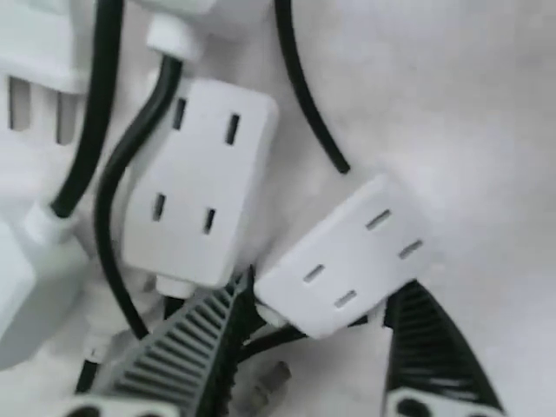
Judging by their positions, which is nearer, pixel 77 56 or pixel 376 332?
pixel 77 56

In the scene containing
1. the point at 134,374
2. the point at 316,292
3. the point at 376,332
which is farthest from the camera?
the point at 376,332

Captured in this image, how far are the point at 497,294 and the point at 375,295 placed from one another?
49 mm

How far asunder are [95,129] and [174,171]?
2.0 cm

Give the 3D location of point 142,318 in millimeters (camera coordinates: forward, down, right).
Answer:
(124, 34, -43)

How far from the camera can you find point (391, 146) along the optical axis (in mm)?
108

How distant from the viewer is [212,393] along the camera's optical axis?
3.27 inches

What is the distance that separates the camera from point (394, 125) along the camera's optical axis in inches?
4.16

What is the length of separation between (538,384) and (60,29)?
0.608ft

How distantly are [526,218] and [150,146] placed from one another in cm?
10.6

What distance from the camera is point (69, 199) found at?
9.6cm

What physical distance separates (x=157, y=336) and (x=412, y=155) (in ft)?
0.266

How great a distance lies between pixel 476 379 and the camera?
8.2 centimetres

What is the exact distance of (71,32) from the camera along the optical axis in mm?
88

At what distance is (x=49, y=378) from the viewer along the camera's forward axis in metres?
0.146

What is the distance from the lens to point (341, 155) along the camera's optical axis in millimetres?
108

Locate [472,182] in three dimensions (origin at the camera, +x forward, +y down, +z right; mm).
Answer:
(112, -8, 55)

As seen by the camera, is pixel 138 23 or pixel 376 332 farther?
pixel 376 332

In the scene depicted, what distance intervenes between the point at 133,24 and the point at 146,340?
0.250 ft

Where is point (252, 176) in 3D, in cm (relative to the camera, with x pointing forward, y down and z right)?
(8.9, -0.8, -0.6)

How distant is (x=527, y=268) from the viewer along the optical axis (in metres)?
0.122

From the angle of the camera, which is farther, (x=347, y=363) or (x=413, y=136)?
(x=347, y=363)

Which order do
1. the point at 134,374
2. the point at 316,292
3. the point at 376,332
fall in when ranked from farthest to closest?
1. the point at 376,332
2. the point at 316,292
3. the point at 134,374
